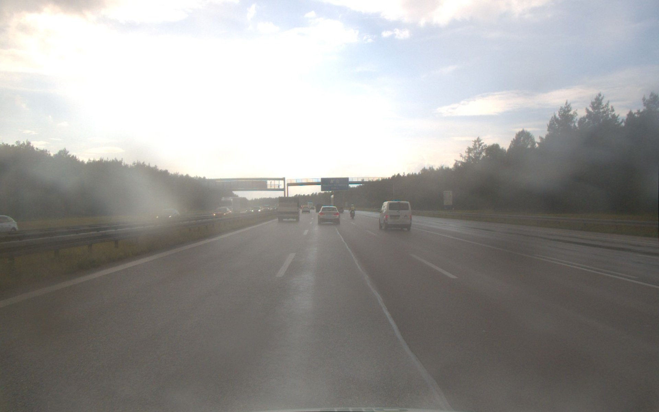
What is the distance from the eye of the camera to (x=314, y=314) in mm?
8009

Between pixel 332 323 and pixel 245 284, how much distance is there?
168 inches

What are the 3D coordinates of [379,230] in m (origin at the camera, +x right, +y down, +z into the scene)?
(2.74, 1.67, 34.24)

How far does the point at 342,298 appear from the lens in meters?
9.31

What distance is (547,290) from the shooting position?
401 inches

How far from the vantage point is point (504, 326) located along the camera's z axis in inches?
284

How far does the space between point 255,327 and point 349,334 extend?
119 cm

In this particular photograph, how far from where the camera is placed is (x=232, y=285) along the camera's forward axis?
35.2 ft

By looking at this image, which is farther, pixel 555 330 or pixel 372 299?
pixel 372 299

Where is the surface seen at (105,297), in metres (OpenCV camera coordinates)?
(-3.87, 1.53, 9.35)

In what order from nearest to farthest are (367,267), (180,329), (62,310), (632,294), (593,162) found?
(180,329) → (62,310) → (632,294) → (367,267) → (593,162)

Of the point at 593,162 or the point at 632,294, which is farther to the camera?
the point at 593,162

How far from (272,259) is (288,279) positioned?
455cm

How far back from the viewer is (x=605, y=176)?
5300 cm

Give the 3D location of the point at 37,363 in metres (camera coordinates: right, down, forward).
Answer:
(-2.89, 1.49, 5.38)

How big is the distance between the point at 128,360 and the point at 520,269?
416 inches

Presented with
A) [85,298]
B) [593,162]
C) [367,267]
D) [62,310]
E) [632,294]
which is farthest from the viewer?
[593,162]

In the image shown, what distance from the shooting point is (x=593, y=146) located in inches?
2079

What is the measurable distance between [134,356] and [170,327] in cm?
139

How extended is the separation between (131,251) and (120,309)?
914 centimetres

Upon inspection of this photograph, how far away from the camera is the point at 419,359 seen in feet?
18.4

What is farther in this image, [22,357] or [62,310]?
[62,310]

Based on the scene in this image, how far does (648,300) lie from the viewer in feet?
30.2
